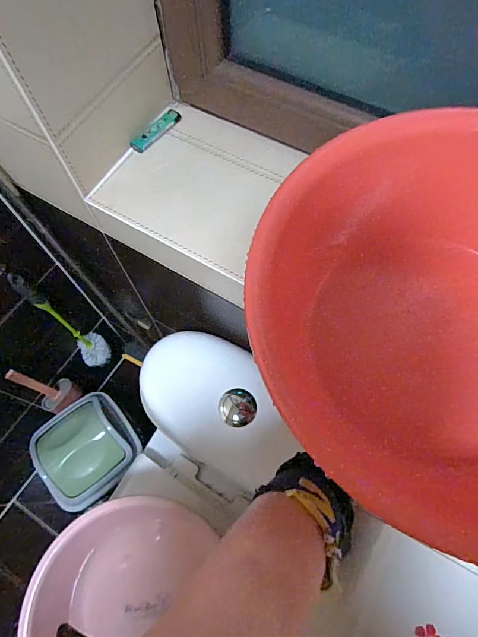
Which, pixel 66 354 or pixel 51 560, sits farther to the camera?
pixel 66 354

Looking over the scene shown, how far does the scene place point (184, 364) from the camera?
63.7 centimetres

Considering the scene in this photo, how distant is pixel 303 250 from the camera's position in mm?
338

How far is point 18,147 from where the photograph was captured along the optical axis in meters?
0.560

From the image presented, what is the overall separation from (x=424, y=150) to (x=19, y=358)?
93.3cm

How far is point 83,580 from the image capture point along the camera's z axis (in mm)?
702

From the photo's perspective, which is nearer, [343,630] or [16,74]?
[16,74]

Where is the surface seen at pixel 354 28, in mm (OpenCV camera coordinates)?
(122, -306, 416)

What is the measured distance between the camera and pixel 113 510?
741 mm

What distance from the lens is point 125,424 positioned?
1012 millimetres

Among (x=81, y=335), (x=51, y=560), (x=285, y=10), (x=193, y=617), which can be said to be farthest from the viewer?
(x=81, y=335)

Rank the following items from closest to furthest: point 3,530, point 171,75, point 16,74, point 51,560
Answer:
point 16,74
point 171,75
point 51,560
point 3,530

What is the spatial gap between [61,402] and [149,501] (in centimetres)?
48.6

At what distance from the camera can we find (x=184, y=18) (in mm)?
452

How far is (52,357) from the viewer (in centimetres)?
103.7

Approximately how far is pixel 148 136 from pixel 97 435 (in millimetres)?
743

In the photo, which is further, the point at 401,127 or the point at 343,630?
the point at 343,630

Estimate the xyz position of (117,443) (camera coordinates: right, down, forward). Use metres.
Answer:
(-0.299, 0.310, 0.971)

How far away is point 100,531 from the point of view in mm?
724

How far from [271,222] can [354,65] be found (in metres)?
0.253

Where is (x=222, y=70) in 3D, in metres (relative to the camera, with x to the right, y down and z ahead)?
(-0.020, -0.305, 0.485)

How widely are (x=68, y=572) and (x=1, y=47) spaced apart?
76.4 cm

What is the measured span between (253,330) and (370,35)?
35.5cm
